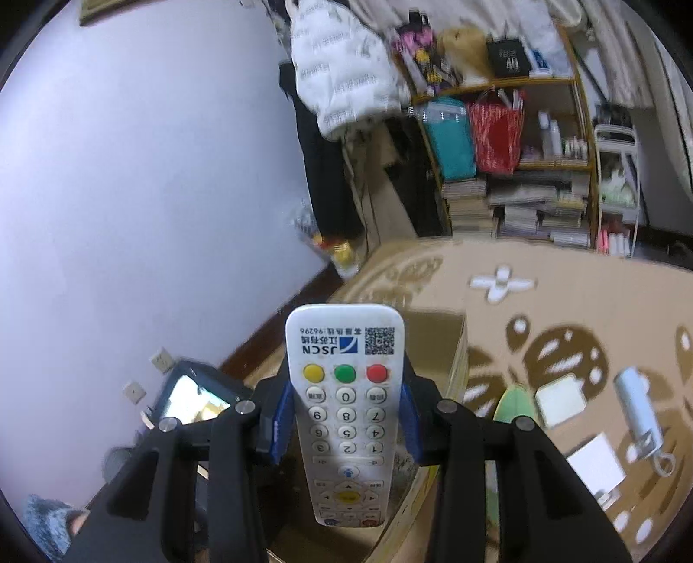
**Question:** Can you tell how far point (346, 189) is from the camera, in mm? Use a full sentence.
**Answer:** From the viewpoint of this photo, point (346, 189) is 1048 millimetres away.

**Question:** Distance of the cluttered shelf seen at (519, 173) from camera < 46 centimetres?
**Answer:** No.

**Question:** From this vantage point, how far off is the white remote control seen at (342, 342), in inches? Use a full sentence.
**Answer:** The camera is separated from the white remote control seen at (342, 342) by 3.8 inches.

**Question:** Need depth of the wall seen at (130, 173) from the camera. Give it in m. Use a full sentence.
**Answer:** Relative to the camera, the wall seen at (130, 173) sits at a depth of 0.699 metres.

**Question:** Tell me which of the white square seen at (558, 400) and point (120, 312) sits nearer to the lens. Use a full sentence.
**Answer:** Comparing the white square seen at (558, 400) and point (120, 312), the smaller distance from the camera belongs to the white square seen at (558, 400).

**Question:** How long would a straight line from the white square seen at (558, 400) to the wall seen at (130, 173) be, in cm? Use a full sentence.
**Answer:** The distance of the white square seen at (558, 400) from the wall seen at (130, 173) is about 128.3 centimetres.

